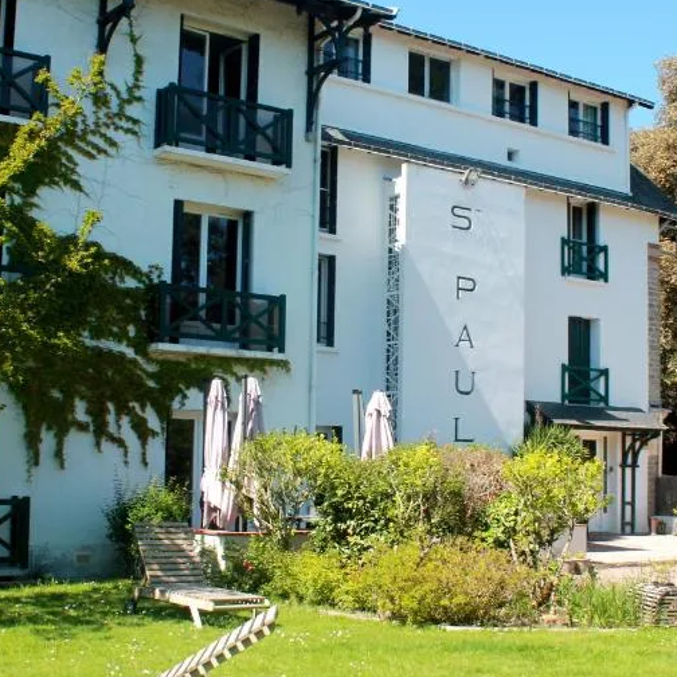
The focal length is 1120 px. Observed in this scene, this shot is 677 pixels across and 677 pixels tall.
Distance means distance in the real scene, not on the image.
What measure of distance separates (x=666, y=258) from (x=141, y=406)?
19822 millimetres

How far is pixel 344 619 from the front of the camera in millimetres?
11933

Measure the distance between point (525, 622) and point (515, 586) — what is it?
1.29 ft

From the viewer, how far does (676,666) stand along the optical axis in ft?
31.7

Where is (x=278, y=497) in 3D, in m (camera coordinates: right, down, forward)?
(-0.79, 2.10, 14.77)

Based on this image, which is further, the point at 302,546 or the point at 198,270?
the point at 198,270

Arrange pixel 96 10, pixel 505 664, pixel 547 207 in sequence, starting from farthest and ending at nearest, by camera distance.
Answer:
1. pixel 547 207
2. pixel 96 10
3. pixel 505 664

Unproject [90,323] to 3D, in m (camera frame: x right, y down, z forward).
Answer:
(-3.68, -0.23, 16.68)

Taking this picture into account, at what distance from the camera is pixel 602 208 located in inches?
1021

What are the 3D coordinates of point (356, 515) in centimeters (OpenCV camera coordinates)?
(23, 229, 1451)

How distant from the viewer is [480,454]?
51.8 ft

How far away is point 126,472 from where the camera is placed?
55.3 ft

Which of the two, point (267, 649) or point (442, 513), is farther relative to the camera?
point (442, 513)

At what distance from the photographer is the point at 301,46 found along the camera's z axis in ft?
64.1

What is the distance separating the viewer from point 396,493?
14.3 meters

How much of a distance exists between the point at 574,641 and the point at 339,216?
12052mm

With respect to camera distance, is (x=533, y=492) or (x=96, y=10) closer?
(x=533, y=492)

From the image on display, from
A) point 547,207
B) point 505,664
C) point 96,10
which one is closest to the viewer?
point 505,664

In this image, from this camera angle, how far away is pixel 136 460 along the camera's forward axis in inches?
667

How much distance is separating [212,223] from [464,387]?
6.18 metres

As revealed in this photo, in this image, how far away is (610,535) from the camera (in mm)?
24727

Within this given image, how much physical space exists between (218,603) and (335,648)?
1664 mm

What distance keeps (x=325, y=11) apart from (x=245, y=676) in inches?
510
